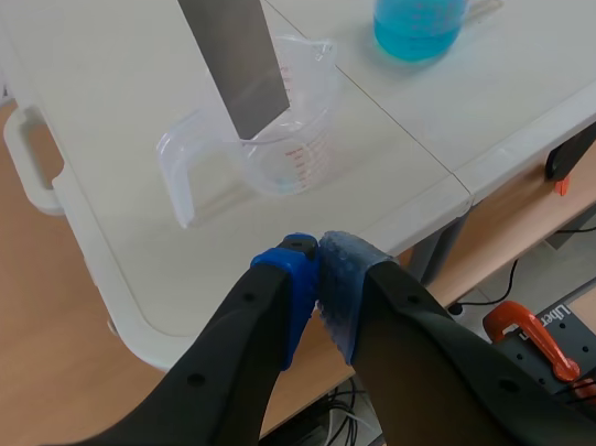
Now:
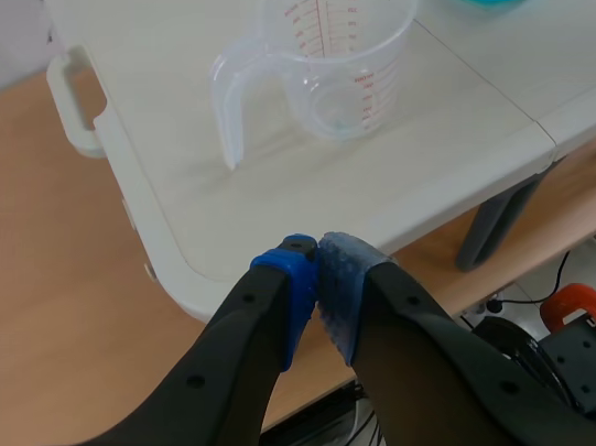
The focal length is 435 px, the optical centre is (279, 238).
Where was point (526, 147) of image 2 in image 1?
[445, 197]
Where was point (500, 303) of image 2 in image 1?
[460, 306]
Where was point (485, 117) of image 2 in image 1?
[409, 169]
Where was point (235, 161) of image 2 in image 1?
[187, 220]
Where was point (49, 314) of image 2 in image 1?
[17, 357]
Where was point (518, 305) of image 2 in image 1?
[476, 307]
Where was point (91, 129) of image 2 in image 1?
[50, 189]
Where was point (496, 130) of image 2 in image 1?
[419, 182]
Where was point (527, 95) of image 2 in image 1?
[445, 148]
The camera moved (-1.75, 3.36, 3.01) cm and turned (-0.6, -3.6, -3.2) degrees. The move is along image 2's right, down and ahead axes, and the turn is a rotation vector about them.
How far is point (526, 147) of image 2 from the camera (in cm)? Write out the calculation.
Same point in image 1: (445, 197)
Lens distortion: small
With the camera's turn undone = (445, 197) rotated by (0.6, 3.6, 3.2) degrees = (480, 202)
Shift in y = 202 - 147 = 55 px
Pixels from centre = 202 - 238 = -36 px
Depth = (focal length * move down - pixels from centre * move ahead) / shift = (435 * 3.36 - (-36) * 3.01) / 55 = (1461.6 - (-108.36)) / 55 = 1569.96 / 55 = 28.5 cm
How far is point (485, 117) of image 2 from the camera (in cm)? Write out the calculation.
Same point in image 1: (409, 169)
Lens distortion: small
With the camera's turn undone = (409, 169) rotated by (0.6, 3.6, 3.2) degrees = (444, 171)
Shift in y = 171 - 117 = 54 px
Pixels from centre = 171 - 238 = -67 px
Depth = (focal length * move down - pixels from centre * move ahead) / shift = (435 * 3.36 - (-67) * 3.01) / 54 = (1461.6 - (-201.67)) / 54 = 1663.27 / 54 = 30.8 cm
